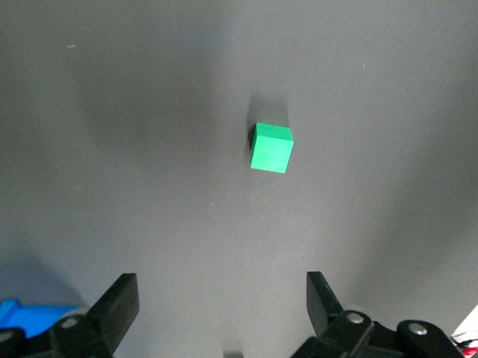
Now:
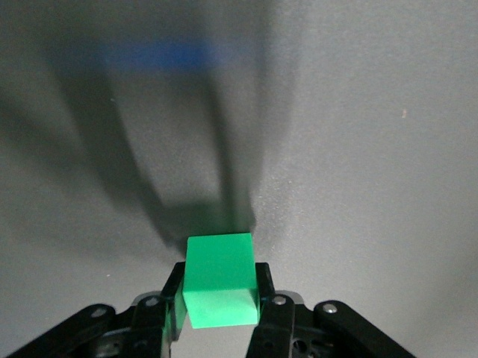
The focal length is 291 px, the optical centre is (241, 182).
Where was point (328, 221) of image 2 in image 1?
[323, 127]
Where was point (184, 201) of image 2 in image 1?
[251, 98]
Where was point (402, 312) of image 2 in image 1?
[369, 221]
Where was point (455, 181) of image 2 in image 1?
[395, 112]
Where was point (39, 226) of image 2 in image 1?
[178, 101]
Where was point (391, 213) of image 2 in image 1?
[360, 129]
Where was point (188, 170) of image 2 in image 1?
[257, 80]
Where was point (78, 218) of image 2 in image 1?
[198, 99]
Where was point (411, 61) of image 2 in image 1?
[367, 37]
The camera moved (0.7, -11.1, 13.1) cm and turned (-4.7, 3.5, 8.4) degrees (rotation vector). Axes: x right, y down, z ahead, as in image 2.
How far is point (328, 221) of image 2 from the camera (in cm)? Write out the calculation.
Same point in image 1: (323, 127)
Lens distortion: small
Without the rotation = (323, 127) rotated by (4.7, -3.5, -8.4) degrees = (295, 93)
Shift in y = 93 − 221 = -128 px
Pixels from centre = 93 − 182 = -89 px
Depth = (focal length × move down − pixels from centre × move ahead) ÷ shift = (291 × (-11.1) − (-89) × 13.1) ÷ (-128) = (-3230.1 − (-1165.9)) ÷ (-128) = -2064.2 ÷ (-128) = 16.1 cm
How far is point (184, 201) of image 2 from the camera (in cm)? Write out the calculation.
Same point in image 1: (251, 98)
Lens distortion: small
Without the rotation = (251, 98) rotated by (4.7, -3.5, -8.4) degrees = (219, 72)
Shift in y = 72 − 201 = -129 px
Pixels from centre = 72 − 182 = -110 px
Depth = (focal length × move down − pixels from centre × move ahead) ÷ shift = (291 × (-11.1) − (-110) × 13.1) ÷ (-129) = (-3230.1 − (-1441)) ÷ (-129) = -1789.1 ÷ (-129) = 13.9 cm
